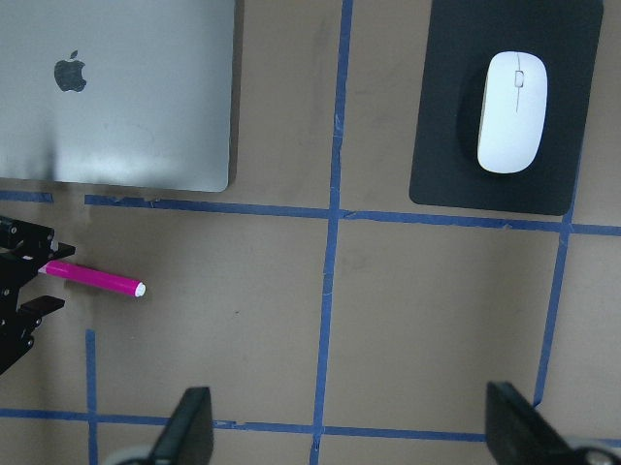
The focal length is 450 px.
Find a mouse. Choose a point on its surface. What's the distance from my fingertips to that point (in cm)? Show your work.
Where the fingertips would meet: pixel (345, 394), depth ≈ 16.0 cm
Mouse: pixel (516, 82), depth ≈ 41.5 cm
Forward = object depth − fingertip depth = 41.5 − 16.0 = 25.5 cm
Right of the fingertips ≈ 17.6 cm
Down from the fingertips ≈ -19.6 cm
Straight-line distance = √(forward² + right² + down²) = √(25.5² + 17.6² + (-19.6)²) = 36.7 cm
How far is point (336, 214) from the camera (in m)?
0.457
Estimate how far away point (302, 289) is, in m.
0.470
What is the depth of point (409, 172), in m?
0.451
